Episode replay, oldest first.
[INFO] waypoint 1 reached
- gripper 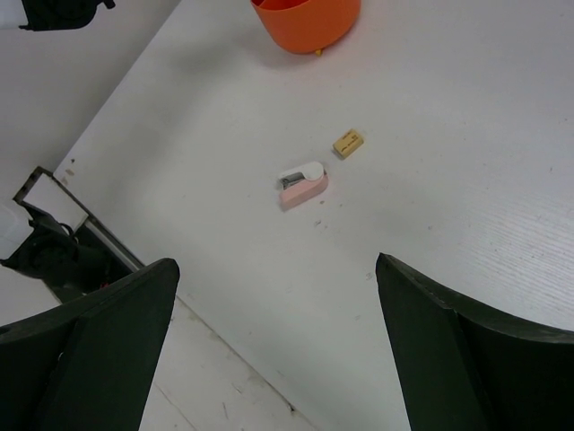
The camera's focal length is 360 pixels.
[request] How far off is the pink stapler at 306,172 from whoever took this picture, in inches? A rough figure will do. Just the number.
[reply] 17
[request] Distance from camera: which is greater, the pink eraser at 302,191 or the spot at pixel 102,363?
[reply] pink eraser at 302,191
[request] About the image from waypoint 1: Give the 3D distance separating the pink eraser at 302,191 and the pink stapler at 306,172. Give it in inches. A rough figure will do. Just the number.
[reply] 1
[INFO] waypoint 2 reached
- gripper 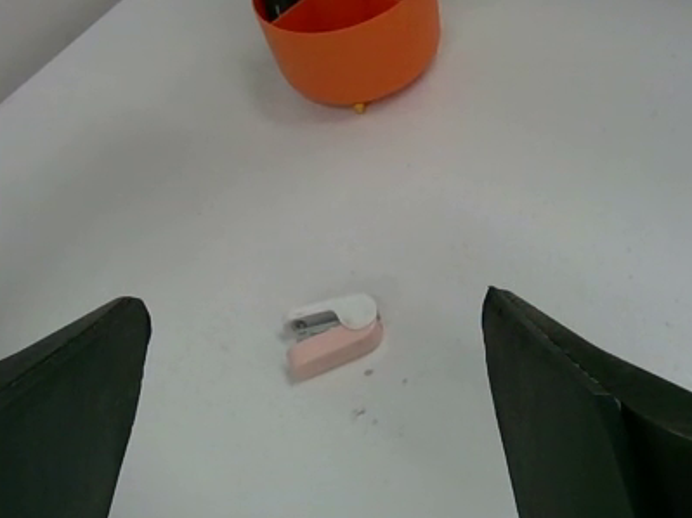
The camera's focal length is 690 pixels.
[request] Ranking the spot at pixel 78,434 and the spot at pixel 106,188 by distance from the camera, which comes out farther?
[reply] spot at pixel 106,188
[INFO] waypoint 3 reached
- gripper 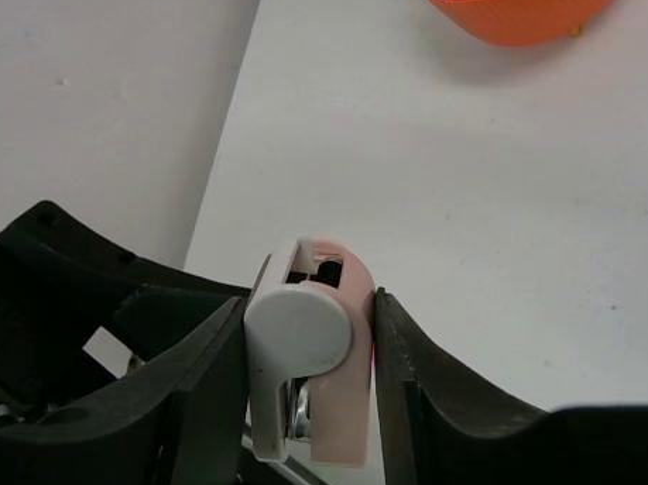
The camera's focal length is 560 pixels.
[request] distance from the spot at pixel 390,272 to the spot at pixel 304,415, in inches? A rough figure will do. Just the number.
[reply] 13
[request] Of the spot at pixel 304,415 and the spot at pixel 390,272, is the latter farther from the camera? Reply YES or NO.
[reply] YES
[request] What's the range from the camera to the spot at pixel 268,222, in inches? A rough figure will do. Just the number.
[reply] 23
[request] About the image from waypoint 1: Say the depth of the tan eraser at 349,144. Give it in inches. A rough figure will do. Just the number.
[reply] 17
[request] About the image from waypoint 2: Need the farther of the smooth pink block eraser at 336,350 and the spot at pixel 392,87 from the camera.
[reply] spot at pixel 392,87
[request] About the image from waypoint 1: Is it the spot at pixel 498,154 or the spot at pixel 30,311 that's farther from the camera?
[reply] spot at pixel 30,311
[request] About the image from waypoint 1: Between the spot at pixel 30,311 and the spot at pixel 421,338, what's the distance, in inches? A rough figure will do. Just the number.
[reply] 26
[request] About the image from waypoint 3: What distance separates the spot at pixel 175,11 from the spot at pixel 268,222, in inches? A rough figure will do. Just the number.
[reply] 10
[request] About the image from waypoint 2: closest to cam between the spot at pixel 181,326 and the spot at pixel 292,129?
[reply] spot at pixel 181,326
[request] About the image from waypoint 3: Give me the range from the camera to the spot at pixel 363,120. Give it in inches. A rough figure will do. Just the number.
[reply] 20
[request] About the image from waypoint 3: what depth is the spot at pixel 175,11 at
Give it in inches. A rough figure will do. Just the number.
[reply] 25
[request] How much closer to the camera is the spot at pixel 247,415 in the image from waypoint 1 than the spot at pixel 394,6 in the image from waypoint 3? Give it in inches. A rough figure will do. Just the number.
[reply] 5
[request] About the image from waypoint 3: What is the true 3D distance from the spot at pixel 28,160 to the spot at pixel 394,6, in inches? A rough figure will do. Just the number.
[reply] 15
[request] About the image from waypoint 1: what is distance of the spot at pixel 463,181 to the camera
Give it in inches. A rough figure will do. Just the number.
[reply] 15
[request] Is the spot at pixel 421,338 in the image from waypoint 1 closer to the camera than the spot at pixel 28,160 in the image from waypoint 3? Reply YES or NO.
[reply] YES
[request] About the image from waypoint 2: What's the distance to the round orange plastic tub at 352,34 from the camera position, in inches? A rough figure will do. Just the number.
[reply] 20
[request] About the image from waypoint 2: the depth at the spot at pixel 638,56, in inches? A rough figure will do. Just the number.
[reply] 21
